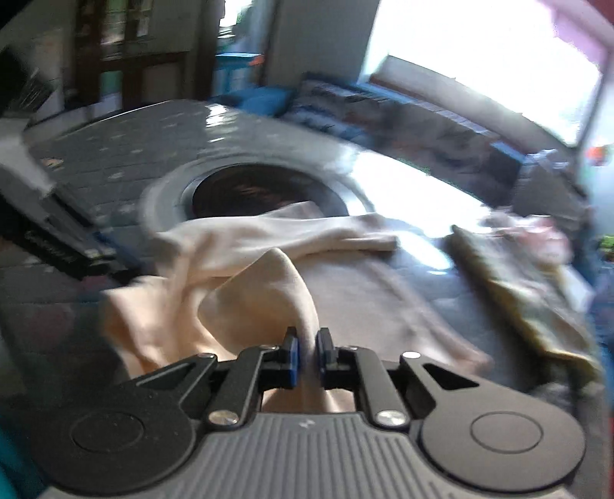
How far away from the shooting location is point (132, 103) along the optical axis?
260.5cm

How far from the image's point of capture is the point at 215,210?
1.104ft

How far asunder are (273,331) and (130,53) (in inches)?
144.00

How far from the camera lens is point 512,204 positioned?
57.68 inches

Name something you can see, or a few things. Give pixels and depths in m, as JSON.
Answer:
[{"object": "garment", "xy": [246, 292], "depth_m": 0.168}]

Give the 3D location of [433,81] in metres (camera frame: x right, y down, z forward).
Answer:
(1.100, -1.619, 1.934)

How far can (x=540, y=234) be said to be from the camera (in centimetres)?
42.6

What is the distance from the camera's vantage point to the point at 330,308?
24.7cm

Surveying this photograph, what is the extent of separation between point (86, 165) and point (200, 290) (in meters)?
0.414

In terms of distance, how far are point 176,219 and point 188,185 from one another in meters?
0.082

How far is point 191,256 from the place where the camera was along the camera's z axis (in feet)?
0.613

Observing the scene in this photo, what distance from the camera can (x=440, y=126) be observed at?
149.9 centimetres

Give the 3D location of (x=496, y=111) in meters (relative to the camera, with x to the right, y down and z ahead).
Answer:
(1.668, -1.365, 1.823)

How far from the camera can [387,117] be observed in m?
1.638

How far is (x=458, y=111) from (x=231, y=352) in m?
2.306

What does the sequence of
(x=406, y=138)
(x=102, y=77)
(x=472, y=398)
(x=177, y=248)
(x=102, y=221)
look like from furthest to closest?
1. (x=102, y=77)
2. (x=406, y=138)
3. (x=102, y=221)
4. (x=177, y=248)
5. (x=472, y=398)

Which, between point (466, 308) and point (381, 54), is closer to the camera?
point (466, 308)

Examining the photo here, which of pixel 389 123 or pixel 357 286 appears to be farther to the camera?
pixel 389 123
